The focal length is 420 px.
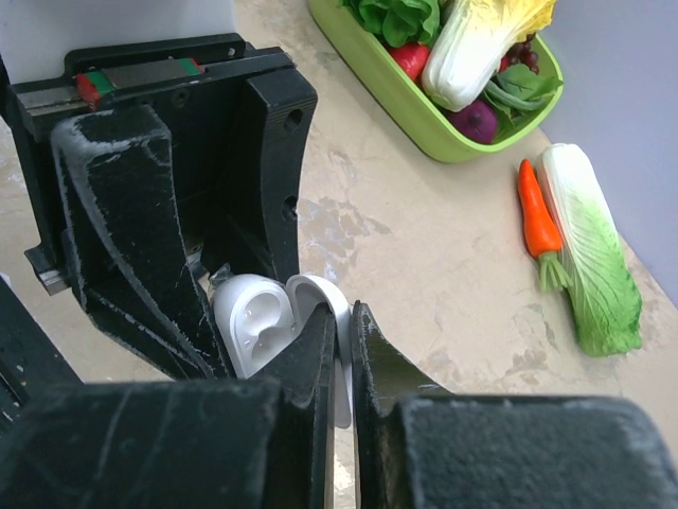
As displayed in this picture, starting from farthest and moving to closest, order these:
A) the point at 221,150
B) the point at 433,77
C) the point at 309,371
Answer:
the point at 433,77
the point at 221,150
the point at 309,371

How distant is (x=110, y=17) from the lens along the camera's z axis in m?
0.097

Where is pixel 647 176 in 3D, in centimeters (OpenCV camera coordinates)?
(44.0, -12.4, 60.3)

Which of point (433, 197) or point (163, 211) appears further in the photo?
point (433, 197)

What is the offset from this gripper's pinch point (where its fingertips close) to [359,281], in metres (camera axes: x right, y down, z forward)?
(0.015, 0.005, 0.316)

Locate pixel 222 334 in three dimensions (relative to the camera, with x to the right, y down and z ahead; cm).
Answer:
(-4.1, 2.4, 13.7)

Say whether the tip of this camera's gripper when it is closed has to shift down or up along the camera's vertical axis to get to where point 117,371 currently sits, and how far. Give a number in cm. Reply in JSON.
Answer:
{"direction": "down", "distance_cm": 7.6}

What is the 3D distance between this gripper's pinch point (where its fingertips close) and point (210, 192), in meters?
0.065

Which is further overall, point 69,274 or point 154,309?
point 69,274

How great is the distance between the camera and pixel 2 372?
321 mm

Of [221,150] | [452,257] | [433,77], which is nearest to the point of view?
[221,150]

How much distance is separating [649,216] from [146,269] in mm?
737

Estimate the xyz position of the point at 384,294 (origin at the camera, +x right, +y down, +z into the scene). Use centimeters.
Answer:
(4.1, 3.8, 47.3)

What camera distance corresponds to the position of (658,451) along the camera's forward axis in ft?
0.101

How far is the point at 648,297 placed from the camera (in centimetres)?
65.6

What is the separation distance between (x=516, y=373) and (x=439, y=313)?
12.8 centimetres

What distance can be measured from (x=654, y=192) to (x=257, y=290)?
2.242 ft

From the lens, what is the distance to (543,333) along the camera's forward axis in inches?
21.60

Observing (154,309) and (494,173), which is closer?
(154,309)

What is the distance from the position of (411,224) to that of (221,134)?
15.90 inches

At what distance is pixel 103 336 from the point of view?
0.355m

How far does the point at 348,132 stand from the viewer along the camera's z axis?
0.519 m

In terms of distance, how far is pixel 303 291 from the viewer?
14.6cm

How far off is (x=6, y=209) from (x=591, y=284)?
63.7 centimetres

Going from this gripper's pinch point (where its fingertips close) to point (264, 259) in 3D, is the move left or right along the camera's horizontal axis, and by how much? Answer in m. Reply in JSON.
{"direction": "left", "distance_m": 0.028}

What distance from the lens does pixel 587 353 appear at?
1.787 ft

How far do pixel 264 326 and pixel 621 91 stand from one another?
2.107ft
